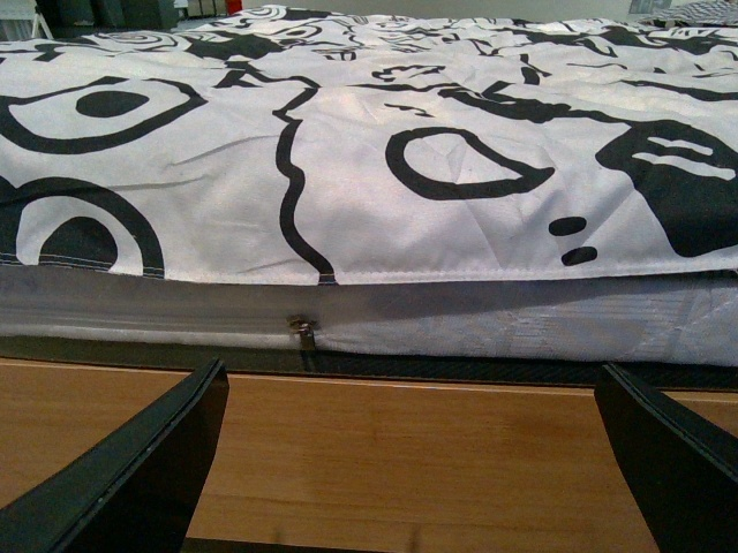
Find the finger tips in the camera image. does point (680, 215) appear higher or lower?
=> Higher
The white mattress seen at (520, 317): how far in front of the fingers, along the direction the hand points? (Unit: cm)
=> 10.5 centimeters
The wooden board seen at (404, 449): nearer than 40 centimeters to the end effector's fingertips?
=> Yep
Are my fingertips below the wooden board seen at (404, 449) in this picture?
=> Nope
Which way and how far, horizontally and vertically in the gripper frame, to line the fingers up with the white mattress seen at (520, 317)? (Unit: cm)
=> 6.4 centimeters to the right; 5.5 centimeters down
